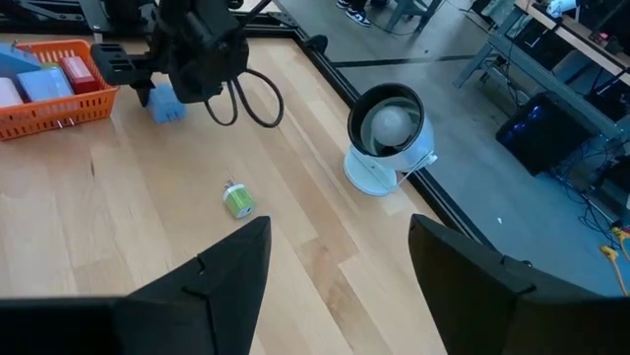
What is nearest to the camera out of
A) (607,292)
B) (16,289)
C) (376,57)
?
(16,289)

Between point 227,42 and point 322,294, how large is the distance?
326 millimetres

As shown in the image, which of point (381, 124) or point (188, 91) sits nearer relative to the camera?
point (188, 91)

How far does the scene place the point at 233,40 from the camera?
36.3 centimetres

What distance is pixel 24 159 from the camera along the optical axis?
0.380m

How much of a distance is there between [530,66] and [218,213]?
312.9cm

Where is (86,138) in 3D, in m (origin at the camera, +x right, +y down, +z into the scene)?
(-0.305, -0.049, 0.426)

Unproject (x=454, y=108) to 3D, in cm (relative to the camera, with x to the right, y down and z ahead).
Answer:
(124.6, -58.2, 282.1)

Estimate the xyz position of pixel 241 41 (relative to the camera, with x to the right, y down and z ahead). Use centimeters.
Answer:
(-8.2, -15.1, 36.4)

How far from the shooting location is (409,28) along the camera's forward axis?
3.692 metres

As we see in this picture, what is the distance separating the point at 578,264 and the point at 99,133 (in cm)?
268.8

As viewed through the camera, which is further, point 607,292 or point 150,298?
point 607,292

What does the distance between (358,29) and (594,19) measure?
1929 mm

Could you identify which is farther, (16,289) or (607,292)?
(607,292)

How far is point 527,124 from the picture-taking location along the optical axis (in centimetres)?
258.6

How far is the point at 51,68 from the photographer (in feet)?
1.335

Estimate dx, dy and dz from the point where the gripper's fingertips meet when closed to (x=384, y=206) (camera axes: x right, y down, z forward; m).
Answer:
(0.111, 0.036, 0.439)

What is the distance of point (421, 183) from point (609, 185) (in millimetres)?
3083

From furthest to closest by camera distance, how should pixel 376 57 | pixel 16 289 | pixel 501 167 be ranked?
1. pixel 376 57
2. pixel 501 167
3. pixel 16 289

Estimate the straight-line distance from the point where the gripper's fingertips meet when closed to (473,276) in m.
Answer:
0.046

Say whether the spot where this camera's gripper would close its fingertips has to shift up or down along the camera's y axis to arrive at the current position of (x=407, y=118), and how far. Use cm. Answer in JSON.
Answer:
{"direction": "up", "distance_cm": 9.8}

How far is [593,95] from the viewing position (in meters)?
2.529

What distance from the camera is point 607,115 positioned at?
7.858ft

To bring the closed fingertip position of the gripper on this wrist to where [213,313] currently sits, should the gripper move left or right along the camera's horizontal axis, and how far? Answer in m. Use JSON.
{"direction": "left", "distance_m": 0.030}

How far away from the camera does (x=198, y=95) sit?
0.422 metres

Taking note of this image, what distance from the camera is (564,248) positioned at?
83.88 inches

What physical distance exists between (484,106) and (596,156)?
3.377ft
